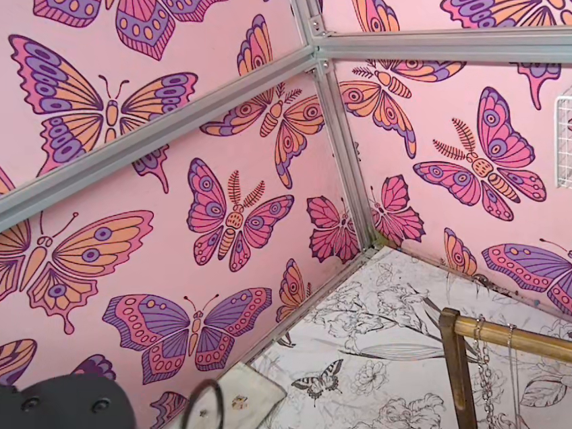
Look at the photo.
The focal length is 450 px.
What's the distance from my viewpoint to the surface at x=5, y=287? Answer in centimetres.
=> It's about 66.6 cm away.
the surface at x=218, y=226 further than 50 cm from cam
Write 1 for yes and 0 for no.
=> 1
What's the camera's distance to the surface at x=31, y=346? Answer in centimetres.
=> Approximately 69.5 cm.
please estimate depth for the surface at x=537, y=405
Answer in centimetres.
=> About 55.0 cm.
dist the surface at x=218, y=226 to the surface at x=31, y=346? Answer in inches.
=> 12.1 in or so.
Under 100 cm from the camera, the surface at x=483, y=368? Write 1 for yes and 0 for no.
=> 1
